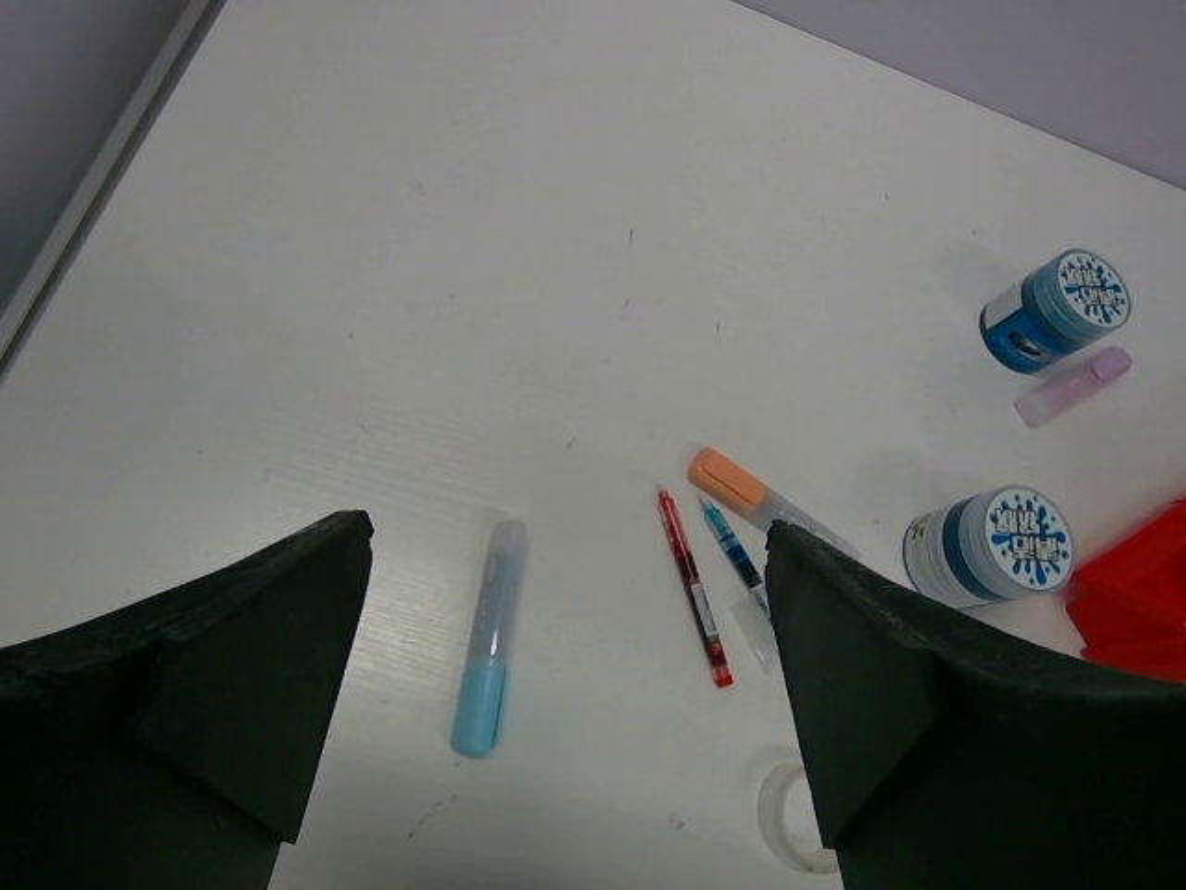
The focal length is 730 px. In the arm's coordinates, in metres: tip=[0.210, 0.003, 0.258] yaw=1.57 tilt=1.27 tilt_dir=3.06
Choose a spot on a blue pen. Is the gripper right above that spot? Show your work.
Blue pen: pixel (484, 681)
Spot straight below the gripper: (452, 654)
Offset right in the image ≈ 0.015 m
Offset up in the image ≈ -0.014 m
Image right, in the arm's axes = (cos(yaw), sin(yaw)) = (cos(1.57), sin(1.57)) = (0.001, 1.000)
Image up, in the arm's axes = (-sin(yaw), cos(yaw)) = (-1.000, 0.001)
Move = offset right × image right + offset up × image up = 0.015 × (0.001, 1.000) + (-0.014) × (-1.000, 0.001) = (0.014, 0.015) m
New position = tip + move = (0.210, 0.003) + (0.014, 0.015) = (0.224, 0.018) m
Distance to move = √(0.014² + 0.015²) = 0.021 m
Lined up (within 0.02 m)? 0.021 ≥ 0.02, so no
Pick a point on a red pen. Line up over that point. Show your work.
Red pen: pixel (673, 527)
Spot straight below the gripper: (452, 654)
Offset right in the image ≈ 0.121 m
Offset up in the image ≈ 0.075 m
Image right, in the arm's axes = (cos(yaw), sin(yaw)) = (cos(1.57), sin(1.57)) = (0.001, 1.000)
Image up, in the arm's axes = (-sin(yaw), cos(yaw)) = (-1.000, 0.001)
Move = offset right × image right + offset up × image up = 0.121 × (0.001, 1.000) + 0.075 × (-1.000, 0.001) = (-0.075, 0.121) m
New position = tip + move = (0.210, 0.003) + (-0.075, 0.121) = (0.135, 0.124) m
Distance to move = √((-0.075)² + 0.121²) = 0.142 m
Lined up before the move (within 0.02 m)? 0.142 ≥ 0.02, so no
